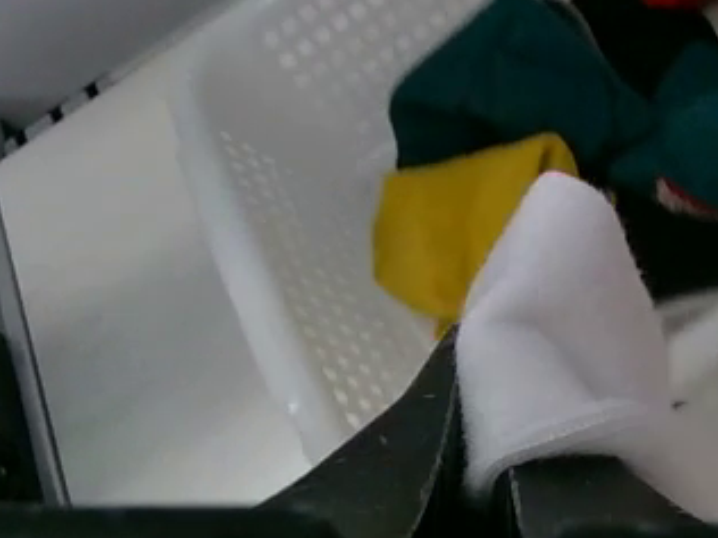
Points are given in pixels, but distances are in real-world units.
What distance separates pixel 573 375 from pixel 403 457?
27 mm

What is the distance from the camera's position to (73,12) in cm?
64.6

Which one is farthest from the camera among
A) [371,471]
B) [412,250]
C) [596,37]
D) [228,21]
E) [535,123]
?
[228,21]

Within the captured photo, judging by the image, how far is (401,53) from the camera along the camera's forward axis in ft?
1.470

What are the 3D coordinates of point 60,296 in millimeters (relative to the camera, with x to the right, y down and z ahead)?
(-167, 15, 538)

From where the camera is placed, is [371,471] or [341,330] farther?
[341,330]

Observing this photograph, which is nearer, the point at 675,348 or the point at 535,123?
the point at 675,348

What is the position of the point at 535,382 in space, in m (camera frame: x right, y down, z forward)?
(0.021, 0.013, 0.103)

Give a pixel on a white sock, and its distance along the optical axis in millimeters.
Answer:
[562, 305], 116 millimeters

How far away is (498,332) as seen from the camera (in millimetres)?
114

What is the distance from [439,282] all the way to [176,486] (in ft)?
0.593

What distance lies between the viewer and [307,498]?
8.2cm

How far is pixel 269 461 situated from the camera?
0.429 meters

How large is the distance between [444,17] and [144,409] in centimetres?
24.9

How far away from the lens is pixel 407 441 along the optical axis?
0.096 m

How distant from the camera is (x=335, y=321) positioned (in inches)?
14.29

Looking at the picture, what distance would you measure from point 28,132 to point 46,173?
73 millimetres

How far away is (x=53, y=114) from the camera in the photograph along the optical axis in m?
0.653
